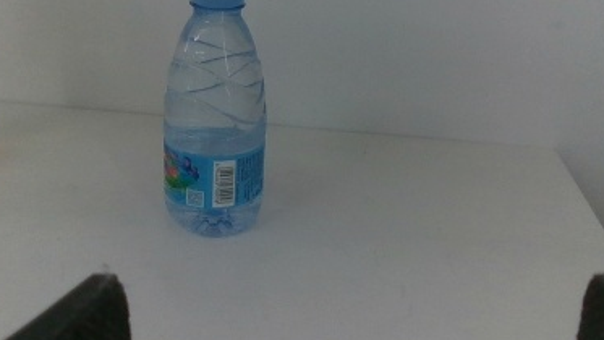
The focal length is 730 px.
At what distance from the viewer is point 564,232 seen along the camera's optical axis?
1.766 ft

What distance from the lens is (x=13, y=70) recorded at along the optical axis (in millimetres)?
648

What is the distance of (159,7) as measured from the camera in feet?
2.019

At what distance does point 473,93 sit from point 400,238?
195 mm

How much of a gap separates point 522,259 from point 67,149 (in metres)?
0.351

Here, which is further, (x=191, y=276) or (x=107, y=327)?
(x=191, y=276)

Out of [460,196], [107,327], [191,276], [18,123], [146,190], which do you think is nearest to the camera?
[107,327]

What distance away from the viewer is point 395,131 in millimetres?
661

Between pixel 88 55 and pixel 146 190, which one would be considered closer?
pixel 146 190

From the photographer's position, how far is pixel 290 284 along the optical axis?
1.468 ft

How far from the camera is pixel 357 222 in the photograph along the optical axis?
518mm

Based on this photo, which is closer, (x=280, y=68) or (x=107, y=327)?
(x=107, y=327)

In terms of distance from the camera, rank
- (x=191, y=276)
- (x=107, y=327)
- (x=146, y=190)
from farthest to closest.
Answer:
(x=146, y=190), (x=191, y=276), (x=107, y=327)

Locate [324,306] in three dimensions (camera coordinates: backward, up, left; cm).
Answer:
(-43.1, -7.9, -1.3)

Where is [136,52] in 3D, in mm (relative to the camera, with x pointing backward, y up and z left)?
(-635, 102, 143)

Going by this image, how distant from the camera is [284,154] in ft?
1.988

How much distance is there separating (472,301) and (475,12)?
10.44 inches

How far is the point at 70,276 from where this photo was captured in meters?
0.433

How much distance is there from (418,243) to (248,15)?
24.8cm

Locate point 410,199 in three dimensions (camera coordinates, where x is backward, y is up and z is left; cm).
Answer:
(-55.4, -2.3, -8.2)

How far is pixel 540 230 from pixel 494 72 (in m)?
0.159

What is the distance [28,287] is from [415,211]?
268mm

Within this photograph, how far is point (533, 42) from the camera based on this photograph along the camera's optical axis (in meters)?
0.615
